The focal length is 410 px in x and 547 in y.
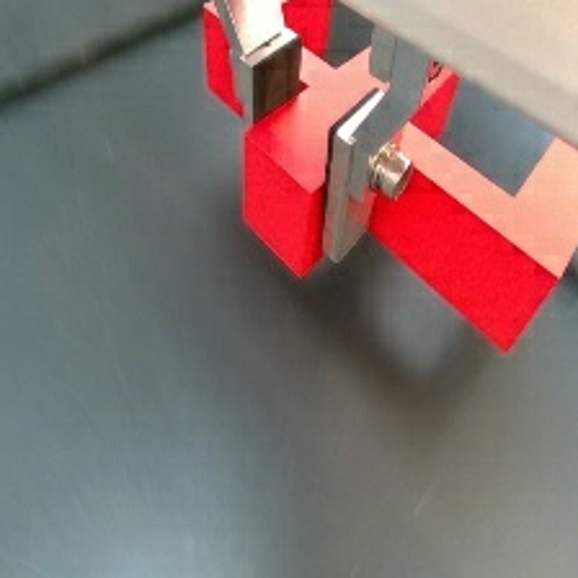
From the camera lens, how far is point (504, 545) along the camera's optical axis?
0.135 meters

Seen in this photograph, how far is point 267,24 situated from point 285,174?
0.039 m

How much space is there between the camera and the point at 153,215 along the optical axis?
194mm

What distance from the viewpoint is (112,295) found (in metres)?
0.170

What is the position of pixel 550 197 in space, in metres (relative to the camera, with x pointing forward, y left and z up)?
(0.138, -0.089, 0.023)

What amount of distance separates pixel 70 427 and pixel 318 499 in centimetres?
9.0

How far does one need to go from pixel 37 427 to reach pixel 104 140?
0.407ft

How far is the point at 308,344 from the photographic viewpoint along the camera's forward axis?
16.6cm

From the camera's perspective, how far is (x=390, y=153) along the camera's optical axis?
11.9 centimetres

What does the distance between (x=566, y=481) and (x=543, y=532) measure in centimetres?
1.9

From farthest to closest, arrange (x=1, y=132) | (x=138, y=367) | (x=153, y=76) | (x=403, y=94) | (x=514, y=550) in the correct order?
(x=153, y=76)
(x=1, y=132)
(x=138, y=367)
(x=514, y=550)
(x=403, y=94)

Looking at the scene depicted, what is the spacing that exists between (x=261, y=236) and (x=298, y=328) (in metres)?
0.034

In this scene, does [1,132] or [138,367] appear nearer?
[138,367]

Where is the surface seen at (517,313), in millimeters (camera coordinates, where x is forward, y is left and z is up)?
(132, -74, -6)

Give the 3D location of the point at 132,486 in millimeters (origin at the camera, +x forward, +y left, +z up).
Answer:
(135, 53, -50)

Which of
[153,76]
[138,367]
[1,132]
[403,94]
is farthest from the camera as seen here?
[153,76]

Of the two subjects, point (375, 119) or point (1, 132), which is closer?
point (375, 119)

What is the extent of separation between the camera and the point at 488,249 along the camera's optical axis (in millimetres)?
131

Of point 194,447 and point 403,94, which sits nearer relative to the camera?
point 403,94

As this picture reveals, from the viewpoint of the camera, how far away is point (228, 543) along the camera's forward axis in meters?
0.129

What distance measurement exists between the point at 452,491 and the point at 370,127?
0.098 m

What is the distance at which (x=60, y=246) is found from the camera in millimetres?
181

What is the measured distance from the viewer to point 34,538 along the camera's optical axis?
0.126m
